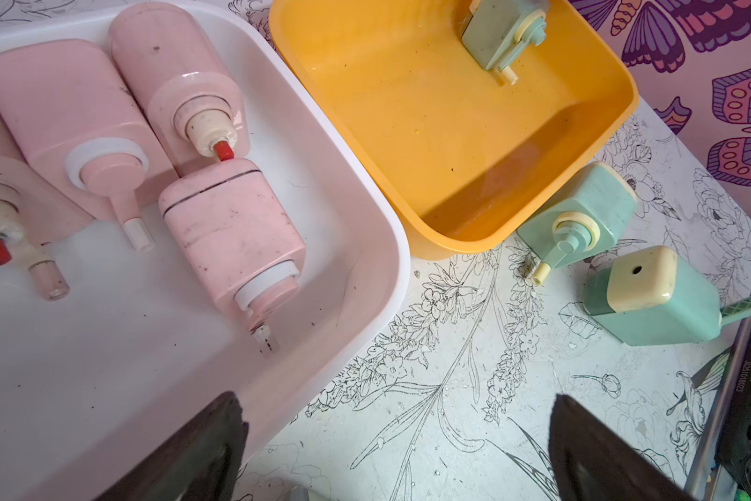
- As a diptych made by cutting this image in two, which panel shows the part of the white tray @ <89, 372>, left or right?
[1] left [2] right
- 1
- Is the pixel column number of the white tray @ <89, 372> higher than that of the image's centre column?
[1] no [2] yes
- 1
